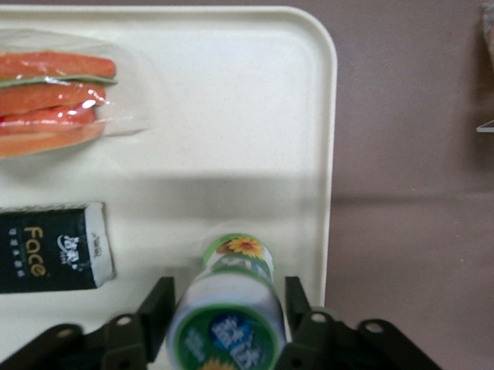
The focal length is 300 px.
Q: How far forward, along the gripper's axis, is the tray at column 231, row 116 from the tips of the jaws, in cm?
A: 5.0 cm.
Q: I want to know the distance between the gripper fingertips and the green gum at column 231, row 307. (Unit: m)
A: 0.030 m.
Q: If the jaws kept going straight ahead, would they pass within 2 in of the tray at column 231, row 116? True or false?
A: False.
